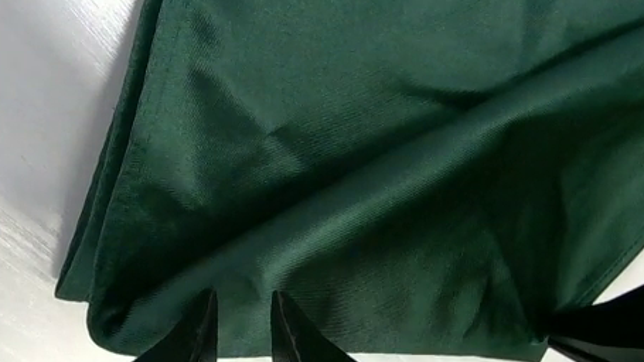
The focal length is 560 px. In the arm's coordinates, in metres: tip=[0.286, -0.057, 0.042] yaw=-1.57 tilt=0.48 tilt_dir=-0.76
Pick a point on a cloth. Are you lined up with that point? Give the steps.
Cloth: pixel (415, 113)
Spot straight below the gripper: (209, 248)
Error right in the picture ≈ 0.069 m
Error up in the picture ≈ 0.036 m
Picture right, in the arm's axes = (cos(yaw), sin(yaw)) = (cos(-1.57), sin(-1.57)) = (0.001, -1.000)
Picture up, in the arm's axes = (-sin(yaw), cos(yaw)) = (1.000, 0.001)
Move = error right * picture right + error up * picture up = 0.069 * (0.001, -1.000) + 0.036 * (1.000, 0.001) = (0.036, -0.069) m
Goal = tip + move = (0.286, -0.057) + (0.036, -0.069) = (0.322, -0.126) m
Distance to move = sqrt(0.036^2 + (-0.069)^2) = 0.078 m
Lined up (within 0.02 m)? 0.078 >= 0.02, so no
